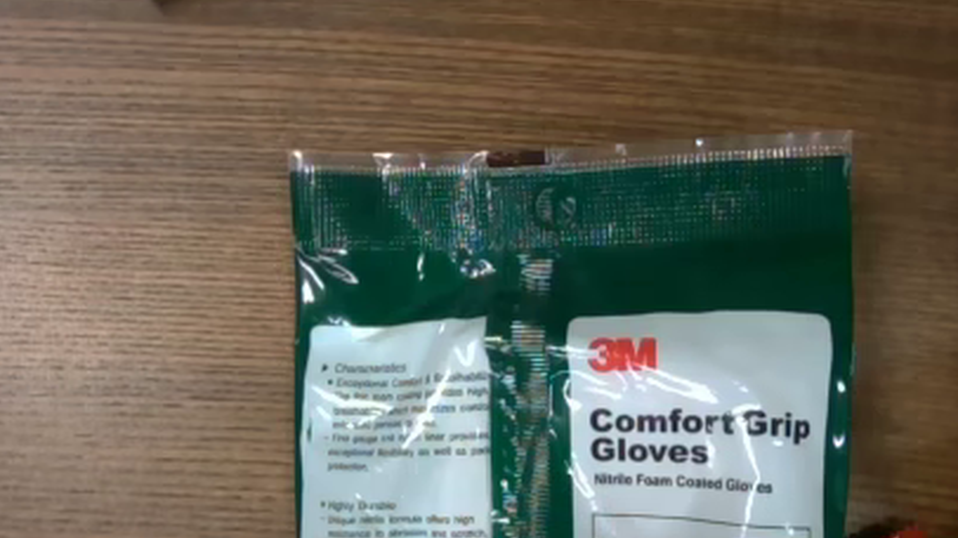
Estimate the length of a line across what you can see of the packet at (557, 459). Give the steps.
True span ≈ 13.3 cm
Edges: (297, 465), (847, 453)
Span in pixels = √((847 − 297)² + (465 − 453)²) = 550 px
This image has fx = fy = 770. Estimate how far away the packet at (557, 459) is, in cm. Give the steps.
Depth = focal length × true span / span in pixels = 770 × 13.3 / 550 = 18.6 cm
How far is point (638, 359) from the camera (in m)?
0.178
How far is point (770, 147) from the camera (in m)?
0.183
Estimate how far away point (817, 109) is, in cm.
21.2
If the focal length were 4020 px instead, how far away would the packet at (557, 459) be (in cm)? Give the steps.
Depth = focal length × true span / span in pixels = 4020 × 13.3 / 550 = 97.2 cm
